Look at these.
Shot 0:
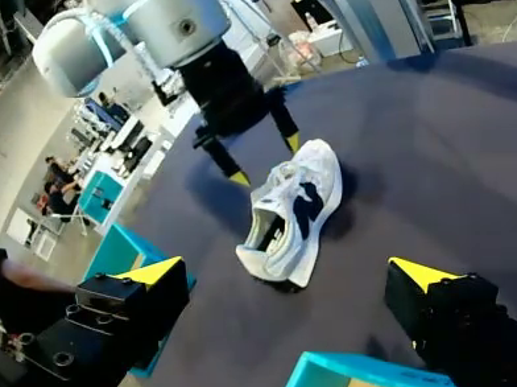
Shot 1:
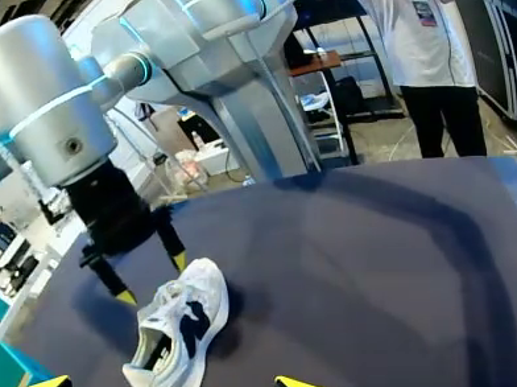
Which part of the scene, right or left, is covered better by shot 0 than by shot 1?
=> Left.
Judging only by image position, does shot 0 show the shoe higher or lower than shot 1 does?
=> Higher.
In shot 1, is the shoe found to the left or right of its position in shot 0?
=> Left.
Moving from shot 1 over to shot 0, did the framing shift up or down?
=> Down.
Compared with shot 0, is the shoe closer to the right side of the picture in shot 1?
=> No.
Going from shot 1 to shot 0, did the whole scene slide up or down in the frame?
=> Up.
